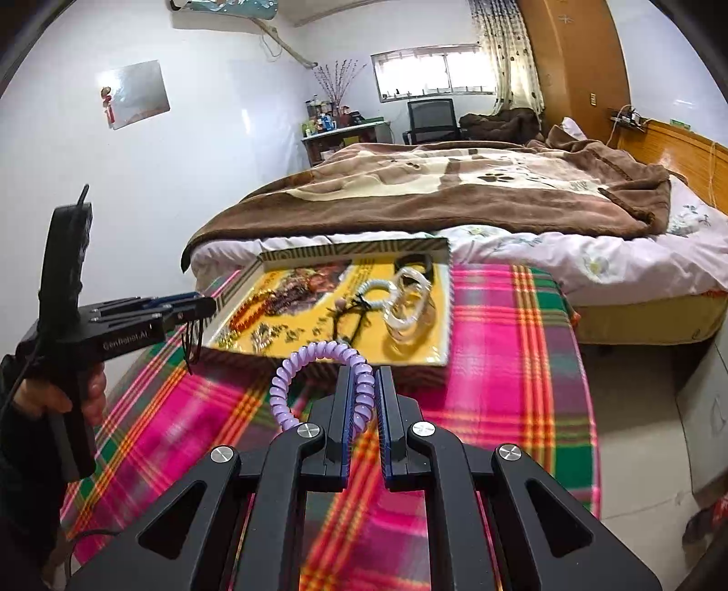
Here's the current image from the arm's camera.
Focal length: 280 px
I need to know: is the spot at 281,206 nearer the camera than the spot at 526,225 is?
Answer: no
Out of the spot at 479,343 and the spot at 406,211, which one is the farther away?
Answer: the spot at 406,211
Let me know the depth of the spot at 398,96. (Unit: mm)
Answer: 2136 mm
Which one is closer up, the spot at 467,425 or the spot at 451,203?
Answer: the spot at 467,425
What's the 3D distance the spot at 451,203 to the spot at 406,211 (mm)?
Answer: 139 mm
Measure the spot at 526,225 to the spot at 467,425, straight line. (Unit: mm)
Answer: 541 mm
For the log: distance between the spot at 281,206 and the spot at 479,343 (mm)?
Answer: 799 mm
